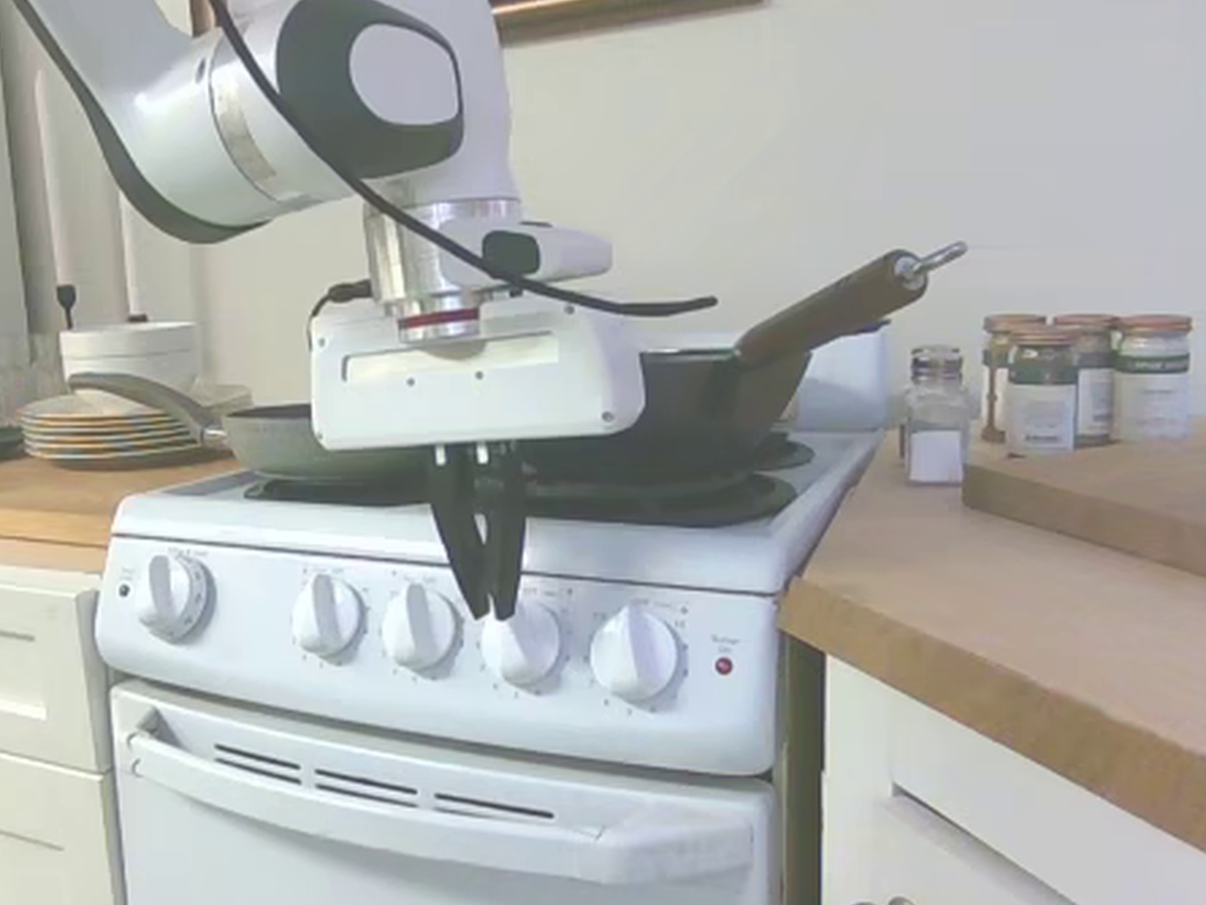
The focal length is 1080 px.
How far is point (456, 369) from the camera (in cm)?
57.4
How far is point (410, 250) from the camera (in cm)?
55.0
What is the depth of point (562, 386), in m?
0.539
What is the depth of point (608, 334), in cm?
52.5
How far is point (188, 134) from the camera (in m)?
0.508
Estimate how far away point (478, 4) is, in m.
0.556
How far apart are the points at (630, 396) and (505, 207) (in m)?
0.118
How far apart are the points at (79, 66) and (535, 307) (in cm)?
25.0
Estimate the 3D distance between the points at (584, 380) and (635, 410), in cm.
3.1
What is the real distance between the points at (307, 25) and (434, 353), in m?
0.187
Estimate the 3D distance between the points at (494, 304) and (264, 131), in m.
0.142
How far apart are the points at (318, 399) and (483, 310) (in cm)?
13.3
